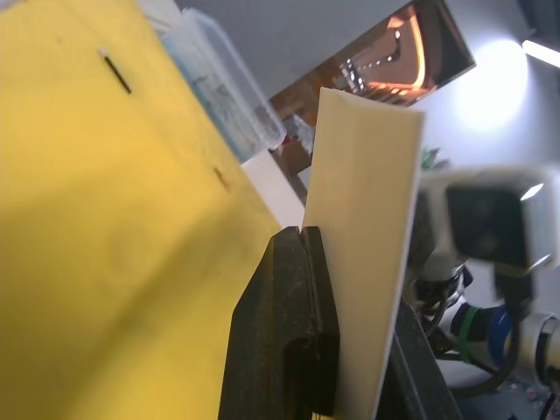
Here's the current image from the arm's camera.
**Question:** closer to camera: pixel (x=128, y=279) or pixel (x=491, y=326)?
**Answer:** pixel (x=128, y=279)

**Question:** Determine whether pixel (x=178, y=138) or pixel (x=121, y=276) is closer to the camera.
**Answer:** pixel (x=121, y=276)

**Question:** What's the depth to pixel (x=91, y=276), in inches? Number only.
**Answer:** 6.9

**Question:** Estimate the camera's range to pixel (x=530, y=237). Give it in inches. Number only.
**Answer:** 6.2

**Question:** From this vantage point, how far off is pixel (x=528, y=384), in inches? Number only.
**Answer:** 11.1

